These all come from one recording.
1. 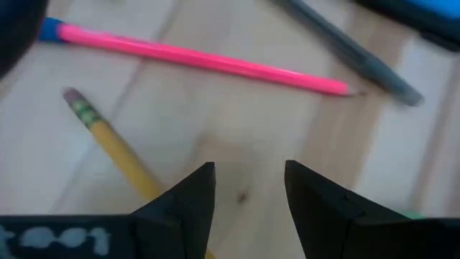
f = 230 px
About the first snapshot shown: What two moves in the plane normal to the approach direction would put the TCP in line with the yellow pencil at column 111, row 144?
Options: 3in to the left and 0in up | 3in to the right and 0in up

3in to the left and 0in up

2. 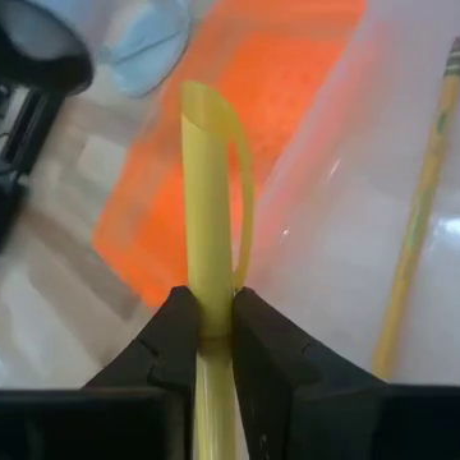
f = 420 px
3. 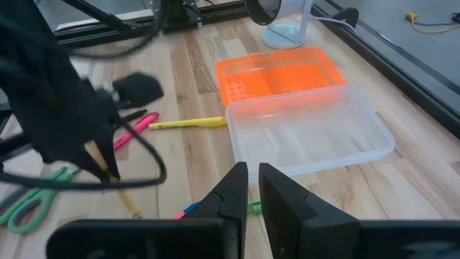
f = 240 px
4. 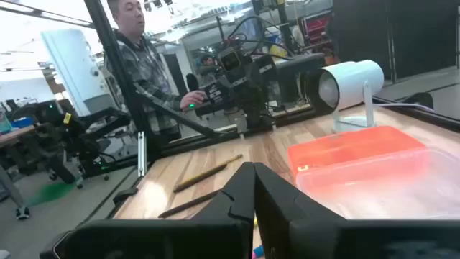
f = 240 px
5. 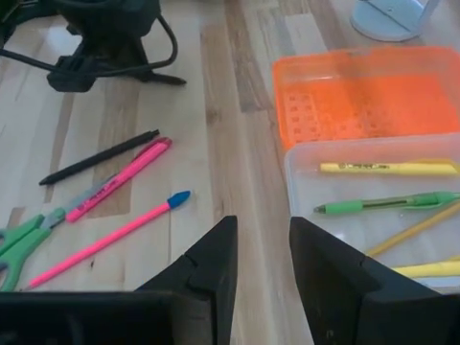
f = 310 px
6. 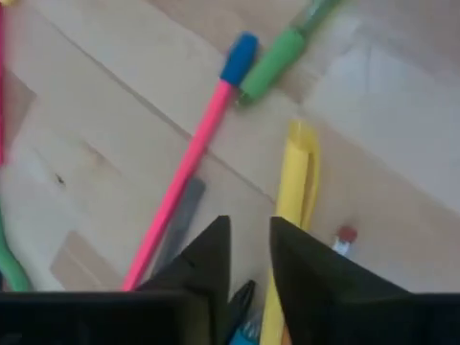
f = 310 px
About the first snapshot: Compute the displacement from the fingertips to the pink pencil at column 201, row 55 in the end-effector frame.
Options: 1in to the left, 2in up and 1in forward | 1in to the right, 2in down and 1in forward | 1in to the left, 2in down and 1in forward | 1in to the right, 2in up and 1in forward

1in to the left, 2in up and 1in forward

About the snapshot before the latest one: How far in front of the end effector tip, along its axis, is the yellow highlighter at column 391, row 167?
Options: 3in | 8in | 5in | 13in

8in

